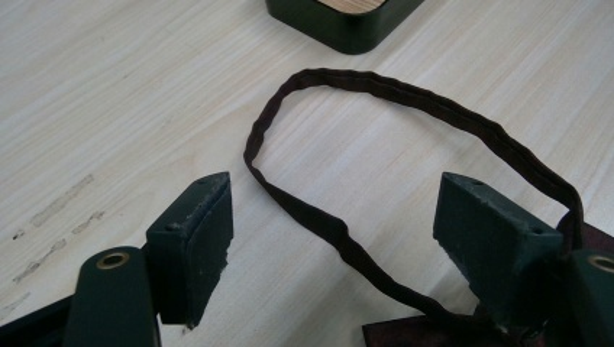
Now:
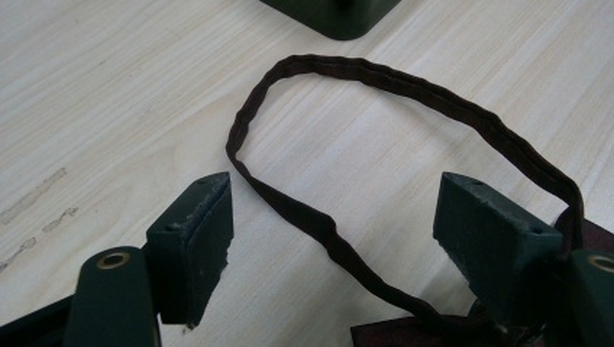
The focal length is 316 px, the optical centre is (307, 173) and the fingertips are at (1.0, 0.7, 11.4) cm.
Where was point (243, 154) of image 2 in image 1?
[259, 161]
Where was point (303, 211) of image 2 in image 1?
[316, 216]
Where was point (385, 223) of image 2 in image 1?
[395, 227]
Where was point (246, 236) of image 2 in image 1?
[263, 239]
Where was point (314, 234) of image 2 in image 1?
[327, 238]
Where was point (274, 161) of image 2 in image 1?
[288, 168]
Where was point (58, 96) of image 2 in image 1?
[85, 107]
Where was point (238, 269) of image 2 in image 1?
[255, 270]
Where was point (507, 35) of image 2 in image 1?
[510, 49]
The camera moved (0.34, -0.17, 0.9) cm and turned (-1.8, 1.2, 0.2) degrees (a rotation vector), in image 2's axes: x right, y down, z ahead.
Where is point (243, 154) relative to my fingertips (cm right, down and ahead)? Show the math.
Match in image 1: (259, 161)
Lens distortion: small
Corrected for the turn = (259, 161) rotated by (1.8, -1.2, -0.2) degrees = (252, 151)
Shift in x = 252 - 243 = 9 px, too small to triangulate
Depth by eye ~ 16.7 cm
Right of the camera = (x - centre x) * depth / focal length = (243 - 307) * 16.7 / 316 = -3.4 cm
Down from the camera = (y - centre y) * depth / focal length = (154 - 173) * 16.7 / 316 = -1.0 cm
Offset = (right, down, depth) - fingertips = (-3.4, -1.0, 16.7) - (1.0, 0.7, 11.4) = (-4.4, -1.7, 5.3) cm
Would the fingertips close on that exact spot? no
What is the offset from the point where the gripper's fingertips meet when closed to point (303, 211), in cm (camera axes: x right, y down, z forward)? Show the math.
Match in image 1: (316, 216)
Lens distortion: small
Corrected for the turn = (316, 216) rotated by (1.8, -1.2, -0.2) degrees = (309, 206)
Shift in x = 309 - 303 = 6 px, too small to triangulate
Depth by eye ~ 14.8 cm
Right of the camera = (x - centre x) * depth / focal length = (303 - 307) * 14.8 / 316 = -0.2 cm
Down from the camera = (y - centre y) * depth / focal length = (211 - 173) * 14.8 / 316 = 1.8 cm
Offset = (right, down, depth) - fingertips = (-0.2, 1.8, 14.8) - (1.0, 0.7, 11.4) = (-1.2, 1.1, 3.4) cm
Would the fingertips close on that exact spot? no
